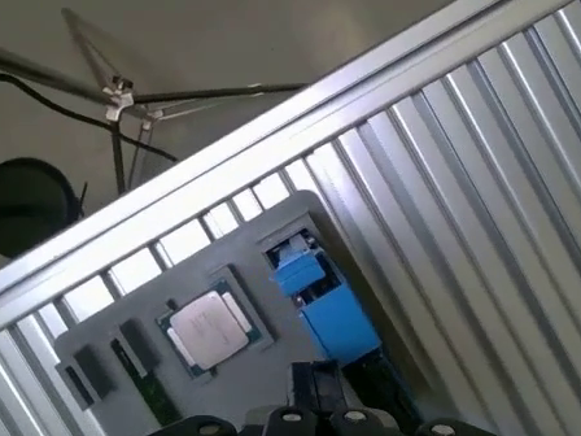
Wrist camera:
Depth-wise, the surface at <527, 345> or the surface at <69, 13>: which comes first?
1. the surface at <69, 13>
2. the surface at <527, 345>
2
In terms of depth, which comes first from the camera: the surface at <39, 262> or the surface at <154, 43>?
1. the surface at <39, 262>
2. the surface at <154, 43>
1
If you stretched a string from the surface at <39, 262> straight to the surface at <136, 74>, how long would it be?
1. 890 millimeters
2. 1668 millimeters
1
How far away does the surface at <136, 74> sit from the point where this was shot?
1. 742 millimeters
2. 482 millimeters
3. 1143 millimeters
3
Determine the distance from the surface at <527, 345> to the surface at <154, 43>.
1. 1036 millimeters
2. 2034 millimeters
1
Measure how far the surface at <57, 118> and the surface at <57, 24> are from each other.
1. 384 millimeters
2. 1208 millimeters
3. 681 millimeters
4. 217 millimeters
4
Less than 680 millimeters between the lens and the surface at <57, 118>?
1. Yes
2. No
2
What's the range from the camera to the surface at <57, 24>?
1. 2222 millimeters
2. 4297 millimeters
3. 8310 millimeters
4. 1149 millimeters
4
